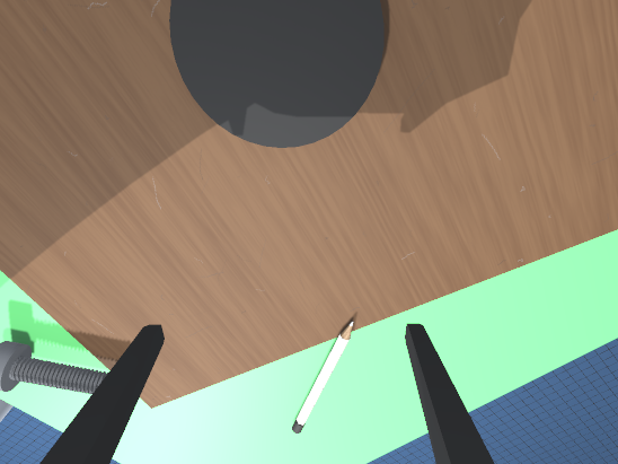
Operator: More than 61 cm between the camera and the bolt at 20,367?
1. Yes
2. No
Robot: 2.
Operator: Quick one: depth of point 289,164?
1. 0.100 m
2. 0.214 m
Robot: 2.
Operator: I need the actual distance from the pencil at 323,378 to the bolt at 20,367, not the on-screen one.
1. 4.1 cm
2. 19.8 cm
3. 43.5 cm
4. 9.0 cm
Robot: 2.
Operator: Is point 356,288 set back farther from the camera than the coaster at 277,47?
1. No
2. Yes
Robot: 2.
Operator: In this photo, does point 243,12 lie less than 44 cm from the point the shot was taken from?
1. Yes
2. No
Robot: 1.
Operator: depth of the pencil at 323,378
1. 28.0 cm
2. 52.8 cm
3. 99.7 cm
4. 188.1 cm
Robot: 1.
